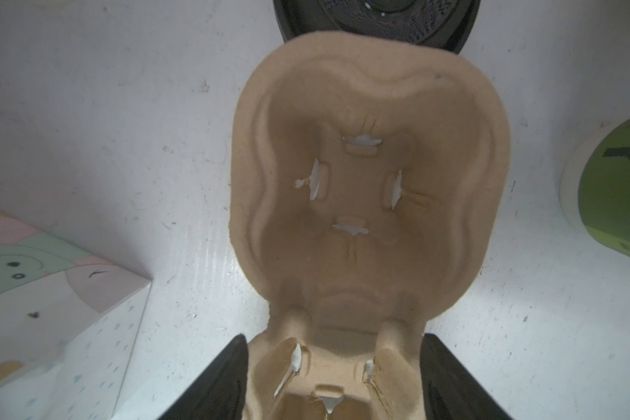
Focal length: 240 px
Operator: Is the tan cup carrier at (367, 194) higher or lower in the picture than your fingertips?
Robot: higher
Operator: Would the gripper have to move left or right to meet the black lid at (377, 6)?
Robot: right
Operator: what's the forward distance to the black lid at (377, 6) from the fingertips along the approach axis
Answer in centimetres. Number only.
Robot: 5.4
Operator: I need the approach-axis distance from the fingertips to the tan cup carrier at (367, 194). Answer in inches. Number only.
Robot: 2.1
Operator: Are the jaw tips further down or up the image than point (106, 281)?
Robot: down
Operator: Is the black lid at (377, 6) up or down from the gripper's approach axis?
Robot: up
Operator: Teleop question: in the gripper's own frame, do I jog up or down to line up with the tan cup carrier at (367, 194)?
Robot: up
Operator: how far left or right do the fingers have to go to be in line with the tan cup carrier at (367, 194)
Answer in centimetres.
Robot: 2.2 right
